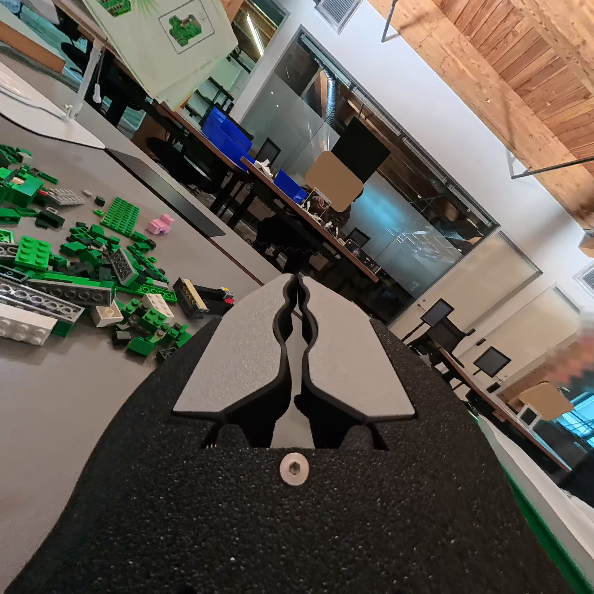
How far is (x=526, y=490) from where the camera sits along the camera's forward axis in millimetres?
178

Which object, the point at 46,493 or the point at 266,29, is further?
the point at 266,29

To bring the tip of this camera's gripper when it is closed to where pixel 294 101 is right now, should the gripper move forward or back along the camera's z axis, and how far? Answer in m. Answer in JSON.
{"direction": "forward", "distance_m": 3.310}

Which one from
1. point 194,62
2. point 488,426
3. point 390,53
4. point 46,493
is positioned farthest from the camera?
point 390,53

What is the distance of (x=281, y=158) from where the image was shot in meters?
3.674

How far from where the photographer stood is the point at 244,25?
132.00 inches

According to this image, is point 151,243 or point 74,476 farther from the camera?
point 151,243

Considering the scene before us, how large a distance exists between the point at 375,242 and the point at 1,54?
12.478ft

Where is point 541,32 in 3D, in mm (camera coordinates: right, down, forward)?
(1955, -2121, 1995)

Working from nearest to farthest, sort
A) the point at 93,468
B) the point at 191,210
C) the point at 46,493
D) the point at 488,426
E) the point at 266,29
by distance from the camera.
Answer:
1. the point at 93,468
2. the point at 46,493
3. the point at 488,426
4. the point at 191,210
5. the point at 266,29

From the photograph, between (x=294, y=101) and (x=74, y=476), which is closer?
(x=74, y=476)

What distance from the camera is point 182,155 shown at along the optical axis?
7.248 feet

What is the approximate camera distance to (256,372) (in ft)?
0.241

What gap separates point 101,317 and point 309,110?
4.200 meters

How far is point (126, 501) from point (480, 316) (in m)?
4.876

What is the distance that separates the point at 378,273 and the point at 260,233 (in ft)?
8.766

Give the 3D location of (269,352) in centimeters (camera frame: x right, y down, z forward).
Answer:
(-0.9, 1.8, 8.0)

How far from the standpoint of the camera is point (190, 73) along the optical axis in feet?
1.344

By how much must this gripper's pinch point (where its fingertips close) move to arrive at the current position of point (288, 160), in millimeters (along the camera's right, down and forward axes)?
(-130, -2007, 3537)

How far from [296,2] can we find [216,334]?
468.6cm

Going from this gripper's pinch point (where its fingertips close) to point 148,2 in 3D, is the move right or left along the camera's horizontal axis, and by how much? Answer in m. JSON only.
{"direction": "left", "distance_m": 0.208}

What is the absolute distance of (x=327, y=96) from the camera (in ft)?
11.227

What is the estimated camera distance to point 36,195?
245 millimetres

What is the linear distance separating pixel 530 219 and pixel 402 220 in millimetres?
1677

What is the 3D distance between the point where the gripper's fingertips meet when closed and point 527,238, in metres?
4.728

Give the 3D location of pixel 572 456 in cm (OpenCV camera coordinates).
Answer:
(363.8, 210.4, 329.4)

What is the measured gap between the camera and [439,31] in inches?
114.32
